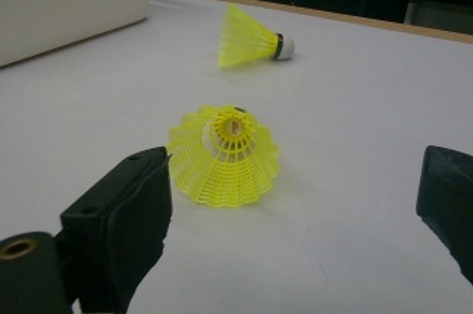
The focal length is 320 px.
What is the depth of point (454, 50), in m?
0.375
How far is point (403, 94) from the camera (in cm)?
29.4
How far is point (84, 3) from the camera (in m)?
0.381
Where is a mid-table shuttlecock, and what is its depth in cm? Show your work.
Position in the image: (250, 37)
Edge pixels: (221, 35), (291, 40)
Apparent size = √((291 - 221)² + (40 - 35)²) = 70 px
True size ≈ 7.5 cm
Distance = focal length × true size / apparent size = 320 × 7.5 / 70 = 34.3 cm
